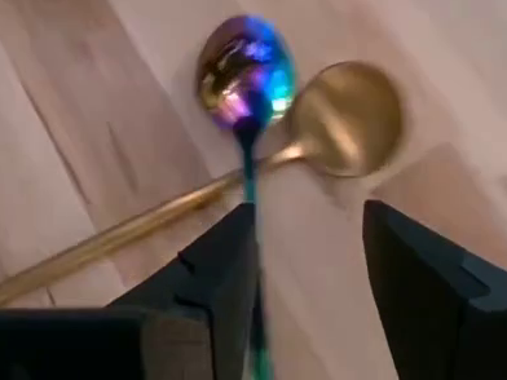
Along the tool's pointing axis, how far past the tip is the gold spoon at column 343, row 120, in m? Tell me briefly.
The gold spoon at column 343, row 120 is 0.048 m ahead.
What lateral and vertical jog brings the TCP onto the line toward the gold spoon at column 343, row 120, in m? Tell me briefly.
The move is 0.015 m to the right and 0.012 m up.
